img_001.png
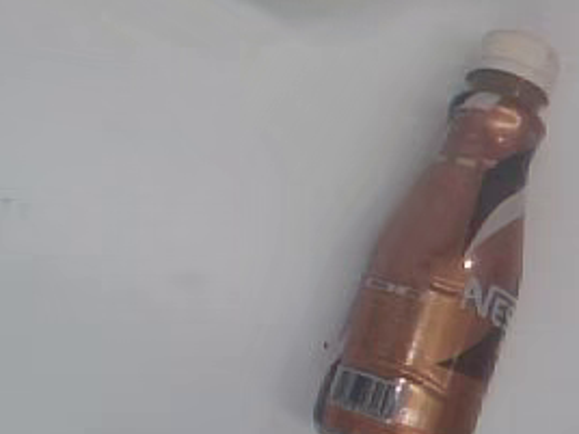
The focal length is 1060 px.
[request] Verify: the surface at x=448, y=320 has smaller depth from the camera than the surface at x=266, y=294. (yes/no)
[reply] Yes
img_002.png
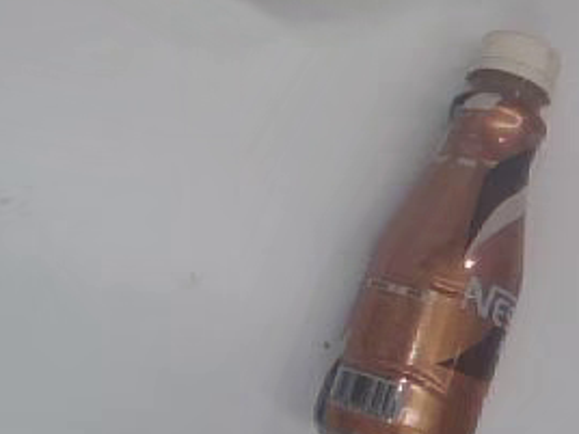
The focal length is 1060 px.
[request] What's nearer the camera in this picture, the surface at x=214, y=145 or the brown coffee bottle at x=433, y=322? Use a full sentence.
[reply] Between the surface at x=214, y=145 and the brown coffee bottle at x=433, y=322, the one closer to the camera is the brown coffee bottle at x=433, y=322.
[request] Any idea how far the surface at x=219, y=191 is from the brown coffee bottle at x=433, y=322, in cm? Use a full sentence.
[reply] The actual distance between the surface at x=219, y=191 and the brown coffee bottle at x=433, y=322 is close to 10.6cm.
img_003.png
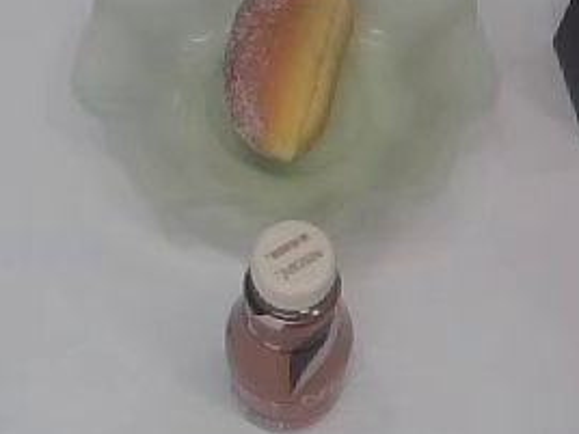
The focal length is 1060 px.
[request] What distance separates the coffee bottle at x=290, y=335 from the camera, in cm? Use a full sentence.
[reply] Measured from the camera, the coffee bottle at x=290, y=335 is 42.0cm away.
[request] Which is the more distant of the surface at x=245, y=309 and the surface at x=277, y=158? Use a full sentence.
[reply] Of the surface at x=245, y=309 and the surface at x=277, y=158, the one sitting further away is the surface at x=277, y=158.
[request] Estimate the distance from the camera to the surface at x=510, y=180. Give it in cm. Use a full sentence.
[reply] From the lens, the surface at x=510, y=180 is about 59.2cm away.
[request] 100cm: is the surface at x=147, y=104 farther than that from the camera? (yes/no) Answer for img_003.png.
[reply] No
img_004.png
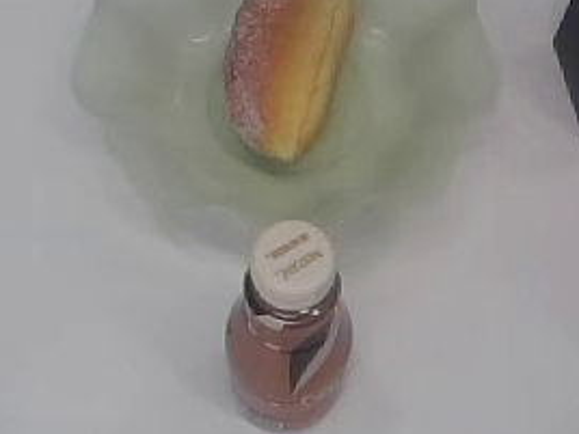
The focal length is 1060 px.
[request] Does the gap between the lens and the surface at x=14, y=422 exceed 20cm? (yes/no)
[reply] Yes
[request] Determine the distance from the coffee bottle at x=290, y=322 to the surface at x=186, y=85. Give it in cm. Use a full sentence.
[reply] As the crow flies, the coffee bottle at x=290, y=322 to the surface at x=186, y=85 is 23.5cm.
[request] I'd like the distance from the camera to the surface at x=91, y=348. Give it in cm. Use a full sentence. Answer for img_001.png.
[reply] Seen from the camera, the surface at x=91, y=348 lies at a depth of 40.9cm.
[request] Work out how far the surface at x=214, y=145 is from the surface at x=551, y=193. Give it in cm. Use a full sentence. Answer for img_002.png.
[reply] The real-world distance between the surface at x=214, y=145 and the surface at x=551, y=193 is approximately 13.6cm.
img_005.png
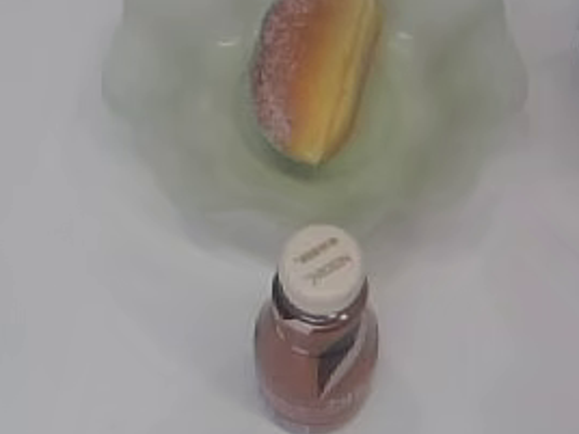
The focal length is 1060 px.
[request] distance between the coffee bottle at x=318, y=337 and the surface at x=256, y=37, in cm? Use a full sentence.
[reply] The segment joining the coffee bottle at x=318, y=337 and the surface at x=256, y=37 has a length of 25.5cm.
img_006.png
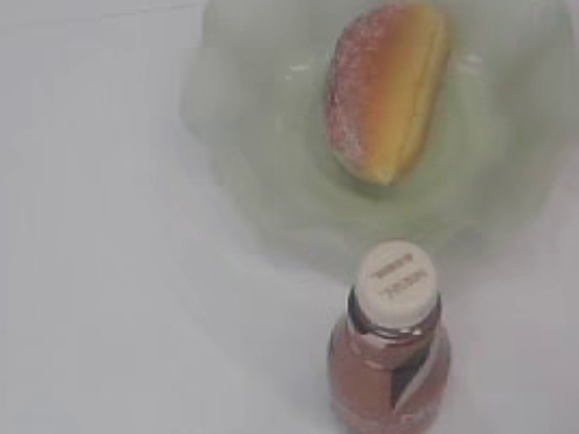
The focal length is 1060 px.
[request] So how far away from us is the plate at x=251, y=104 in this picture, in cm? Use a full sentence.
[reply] From the look of it, the plate at x=251, y=104 is 60.2cm from the camera.
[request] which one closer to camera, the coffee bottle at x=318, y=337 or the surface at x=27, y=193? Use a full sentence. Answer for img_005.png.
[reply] Looking at the coffee bottle at x=318, y=337 and the surface at x=27, y=193, the camera sits closer to the coffee bottle at x=318, y=337.
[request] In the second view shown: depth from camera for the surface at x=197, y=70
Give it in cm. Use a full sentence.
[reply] The estimated depth of the surface at x=197, y=70 from the camera is 42.3cm.
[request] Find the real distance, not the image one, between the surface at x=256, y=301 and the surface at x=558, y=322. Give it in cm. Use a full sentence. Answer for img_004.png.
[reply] The straight-line distance between the surface at x=256, y=301 and the surface at x=558, y=322 is 21.5cm.
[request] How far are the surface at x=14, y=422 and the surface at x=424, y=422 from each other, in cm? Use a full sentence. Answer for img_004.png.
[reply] The surface at x=14, y=422 and the surface at x=424, y=422 are 20.2cm apart.
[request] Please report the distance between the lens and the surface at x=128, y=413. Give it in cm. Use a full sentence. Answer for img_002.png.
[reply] The surface at x=128, y=413 lies at roughly 40.6cm from the camera.
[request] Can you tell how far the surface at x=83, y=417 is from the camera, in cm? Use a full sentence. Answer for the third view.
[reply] The distance between the lens and the surface at x=83, y=417 is 53.3cm.
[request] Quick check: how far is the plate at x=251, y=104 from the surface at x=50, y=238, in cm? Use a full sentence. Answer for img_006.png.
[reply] The Euclidean distance from the plate at x=251, y=104 to the surface at x=50, y=238 measures 13.3cm.
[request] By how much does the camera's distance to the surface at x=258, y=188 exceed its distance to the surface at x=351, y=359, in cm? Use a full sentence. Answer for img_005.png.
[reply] The range offset of the surface at x=258, y=188 beyond the surface at x=351, y=359 is 13.7cm.
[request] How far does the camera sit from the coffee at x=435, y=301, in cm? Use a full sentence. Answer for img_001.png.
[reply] The coffee at x=435, y=301 appears at a camera distance of 36.1cm.
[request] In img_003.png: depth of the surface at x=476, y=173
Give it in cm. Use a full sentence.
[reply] Along the camera's viewing axis, the surface at x=476, y=173 is 59.3cm out.
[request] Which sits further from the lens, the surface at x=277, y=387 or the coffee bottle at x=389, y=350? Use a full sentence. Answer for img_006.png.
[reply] Of the coffee bottle at x=389, y=350 and the surface at x=277, y=387, the more distant from the viewpoint is the surface at x=277, y=387.
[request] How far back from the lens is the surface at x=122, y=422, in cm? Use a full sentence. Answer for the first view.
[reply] Looking through the camera, the surface at x=122, y=422 is about 40.6cm away.
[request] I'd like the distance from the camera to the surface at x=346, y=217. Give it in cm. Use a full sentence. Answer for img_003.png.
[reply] The surface at x=346, y=217 lies at roughly 55.7cm from the camera.
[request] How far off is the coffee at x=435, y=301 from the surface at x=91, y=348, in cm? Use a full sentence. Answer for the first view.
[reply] The real-world distance between the surface at x=91, y=348 and the coffee at x=435, y=301 is approximately 13.5cm.
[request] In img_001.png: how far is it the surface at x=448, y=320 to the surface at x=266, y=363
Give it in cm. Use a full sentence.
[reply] distance from the surface at x=448, y=320 to the surface at x=266, y=363 is roughly 8.4cm
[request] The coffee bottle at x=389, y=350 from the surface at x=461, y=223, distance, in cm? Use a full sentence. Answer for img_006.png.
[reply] The distance of the coffee bottle at x=389, y=350 from the surface at x=461, y=223 is about 15.4cm.
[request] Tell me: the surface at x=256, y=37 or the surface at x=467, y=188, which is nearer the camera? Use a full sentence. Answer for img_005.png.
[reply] When the surface at x=256, y=37 and the surface at x=467, y=188 are compared by distance to the camera, the closer is the surface at x=467, y=188.
